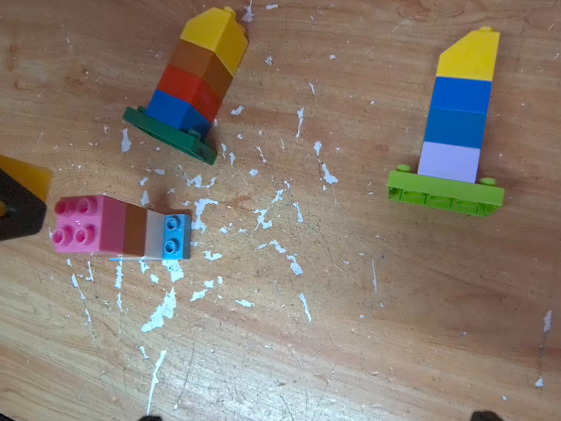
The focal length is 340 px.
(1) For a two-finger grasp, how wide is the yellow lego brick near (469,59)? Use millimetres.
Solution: Looks like 29 mm.
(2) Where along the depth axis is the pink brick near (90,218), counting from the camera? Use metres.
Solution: Roughly 0.200 m from the viewpoint.
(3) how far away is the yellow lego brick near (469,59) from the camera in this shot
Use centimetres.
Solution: 20.2 cm, roughly.
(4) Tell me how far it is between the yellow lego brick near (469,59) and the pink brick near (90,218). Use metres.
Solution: They're about 0.241 m apart.
